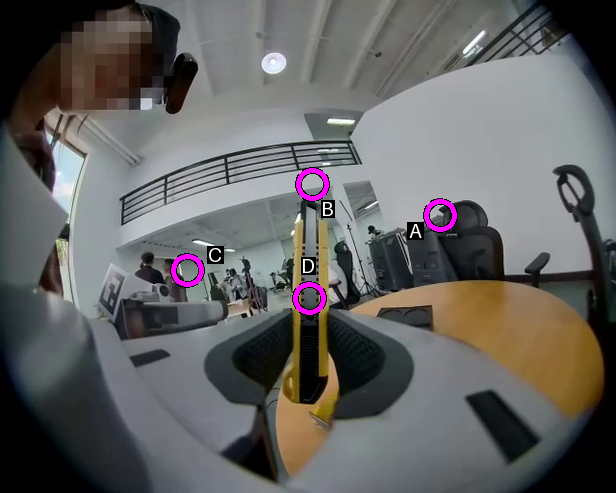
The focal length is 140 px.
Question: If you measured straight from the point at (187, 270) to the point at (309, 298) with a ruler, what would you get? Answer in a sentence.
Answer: The distance is about 6.63 m.

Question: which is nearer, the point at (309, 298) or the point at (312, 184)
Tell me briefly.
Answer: The point at (309, 298), it seems.

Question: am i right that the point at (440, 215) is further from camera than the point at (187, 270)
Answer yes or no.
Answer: No.

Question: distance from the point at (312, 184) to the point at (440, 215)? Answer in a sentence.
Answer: That's roughly 2.48 m.

